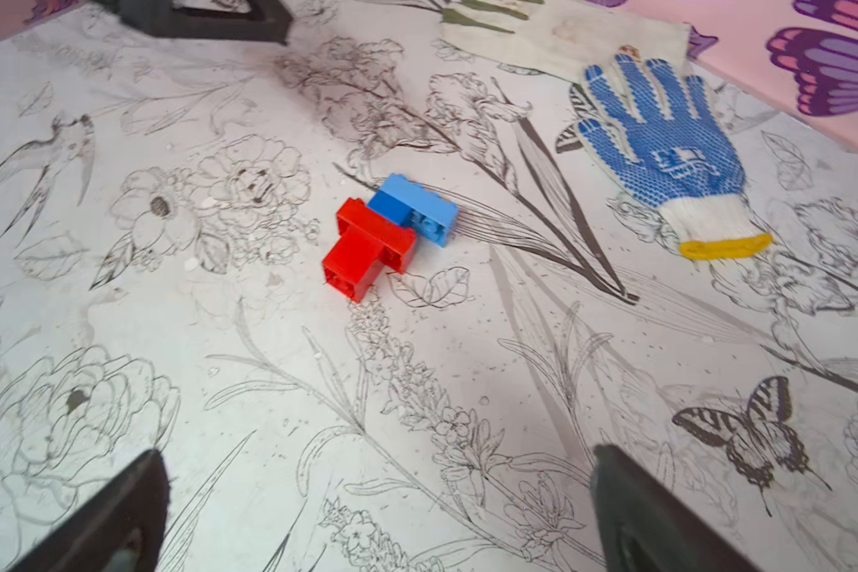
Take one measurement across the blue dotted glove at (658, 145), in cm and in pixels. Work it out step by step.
Real size ≈ 21.6 cm
Opposite edges: (616, 54), (710, 259)
Size in pixels = √((710 − 616)² + (259 − 54)²) = 226 px
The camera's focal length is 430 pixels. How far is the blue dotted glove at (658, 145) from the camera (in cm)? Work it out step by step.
Distance from the camera = focal length × real size ÷ size in pixels = 430 × 21.6 ÷ 226 = 41.1 cm
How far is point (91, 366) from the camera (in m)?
0.31
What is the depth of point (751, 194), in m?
0.38
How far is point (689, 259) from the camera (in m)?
0.35
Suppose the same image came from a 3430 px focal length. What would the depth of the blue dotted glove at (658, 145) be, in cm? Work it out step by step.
Distance from the camera = focal length × real size ÷ size in pixels = 3430 × 21.6 ÷ 226 = 327.8 cm
